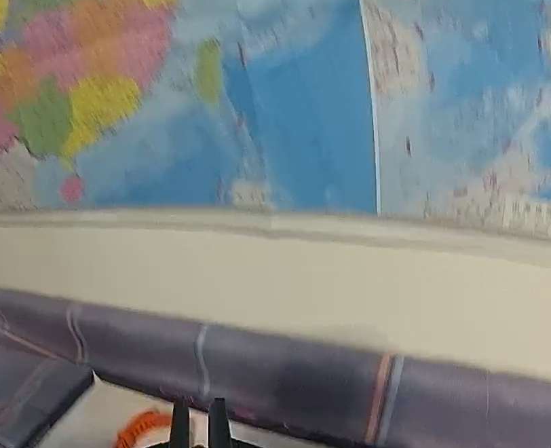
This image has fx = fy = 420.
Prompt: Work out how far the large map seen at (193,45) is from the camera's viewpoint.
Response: 10.7 inches

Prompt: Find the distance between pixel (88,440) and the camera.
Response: 11.3 inches

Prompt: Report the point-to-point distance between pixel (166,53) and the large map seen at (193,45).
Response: 0.9 inches

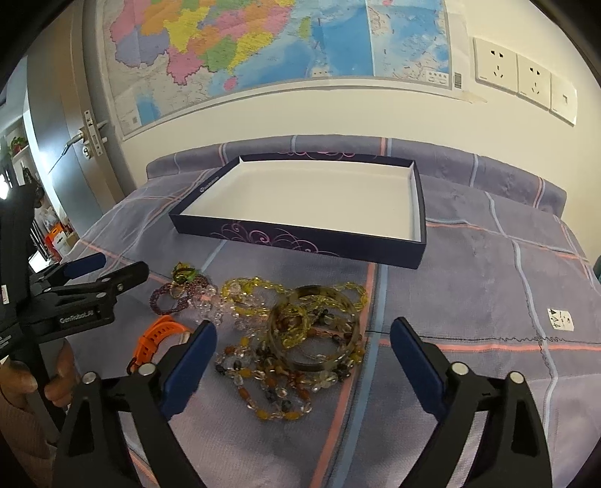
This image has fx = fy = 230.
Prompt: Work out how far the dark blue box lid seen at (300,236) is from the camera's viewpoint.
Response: 8.2 inches

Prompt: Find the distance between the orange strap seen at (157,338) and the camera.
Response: 6.4 inches

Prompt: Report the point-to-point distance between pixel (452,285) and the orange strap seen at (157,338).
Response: 10.1 inches

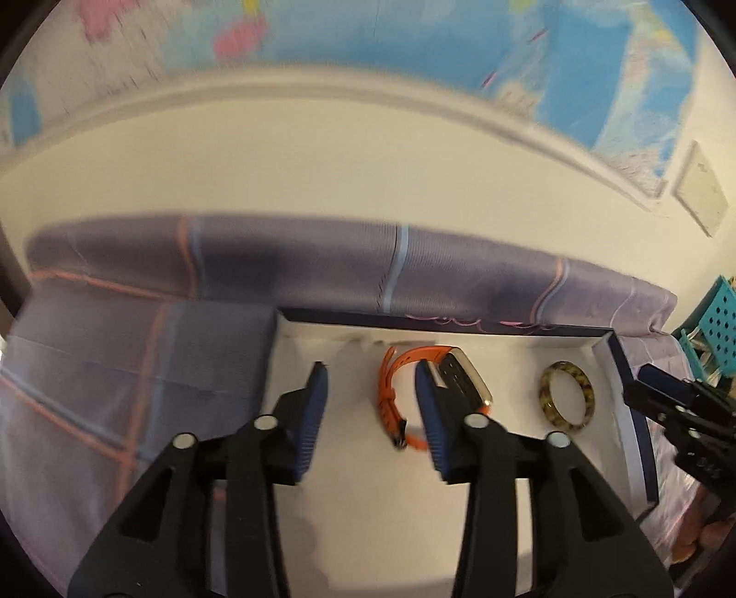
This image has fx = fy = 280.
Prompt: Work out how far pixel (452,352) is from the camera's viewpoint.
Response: 6.5 inches

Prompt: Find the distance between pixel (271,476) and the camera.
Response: 2.5 inches

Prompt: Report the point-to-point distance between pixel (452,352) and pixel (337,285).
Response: 4.1 inches

